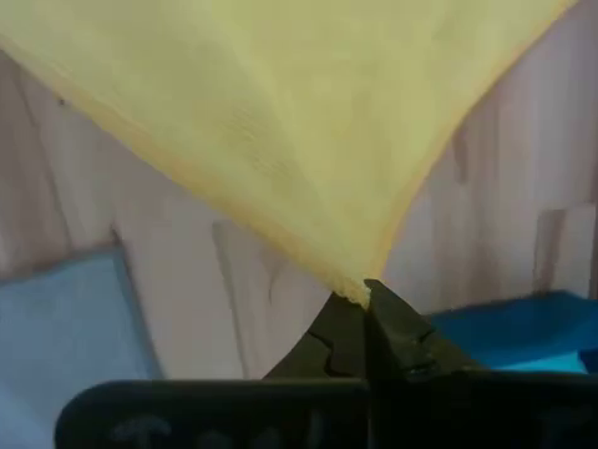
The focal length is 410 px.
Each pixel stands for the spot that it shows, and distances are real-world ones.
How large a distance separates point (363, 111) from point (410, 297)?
0.122 metres

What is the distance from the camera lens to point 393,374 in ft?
0.221

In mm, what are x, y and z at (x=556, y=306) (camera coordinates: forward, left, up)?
(243, -160, -51)

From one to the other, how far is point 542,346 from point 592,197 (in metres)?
0.111

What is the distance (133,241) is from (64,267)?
0.039 metres

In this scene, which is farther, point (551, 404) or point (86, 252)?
point (86, 252)

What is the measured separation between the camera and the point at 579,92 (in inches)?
9.01

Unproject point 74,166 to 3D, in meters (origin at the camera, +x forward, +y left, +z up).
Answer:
(0.213, 0.116, 0.030)

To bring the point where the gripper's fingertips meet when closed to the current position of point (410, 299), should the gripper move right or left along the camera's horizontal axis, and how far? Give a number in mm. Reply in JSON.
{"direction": "right", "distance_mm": 57}

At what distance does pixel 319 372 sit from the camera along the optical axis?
0.060m

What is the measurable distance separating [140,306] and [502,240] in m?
0.225

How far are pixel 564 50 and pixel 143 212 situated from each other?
9.91 inches

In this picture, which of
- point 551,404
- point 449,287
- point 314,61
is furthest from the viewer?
point 449,287

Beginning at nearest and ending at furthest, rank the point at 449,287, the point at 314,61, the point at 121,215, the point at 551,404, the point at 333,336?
1. the point at 551,404
2. the point at 333,336
3. the point at 314,61
4. the point at 121,215
5. the point at 449,287

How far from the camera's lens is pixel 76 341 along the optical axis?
0.774 ft

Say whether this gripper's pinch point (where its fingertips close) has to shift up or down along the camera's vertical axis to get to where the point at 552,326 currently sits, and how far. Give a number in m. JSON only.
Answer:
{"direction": "down", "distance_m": 0.038}

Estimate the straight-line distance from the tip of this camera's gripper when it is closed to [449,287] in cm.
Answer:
17.0

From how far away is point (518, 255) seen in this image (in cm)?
25.5

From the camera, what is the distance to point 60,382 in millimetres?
242

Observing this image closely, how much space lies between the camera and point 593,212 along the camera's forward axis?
25.1 cm

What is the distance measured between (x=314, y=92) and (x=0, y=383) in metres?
0.241

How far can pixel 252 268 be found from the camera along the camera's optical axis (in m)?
0.239

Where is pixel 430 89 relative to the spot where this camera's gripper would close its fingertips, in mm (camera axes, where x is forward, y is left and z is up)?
(96, -53, 88)

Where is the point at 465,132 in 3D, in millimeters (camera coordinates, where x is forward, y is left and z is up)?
(229, -96, 53)

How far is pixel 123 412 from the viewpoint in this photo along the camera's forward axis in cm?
3.6

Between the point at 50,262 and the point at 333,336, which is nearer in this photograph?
the point at 333,336

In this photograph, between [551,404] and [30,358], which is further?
[30,358]
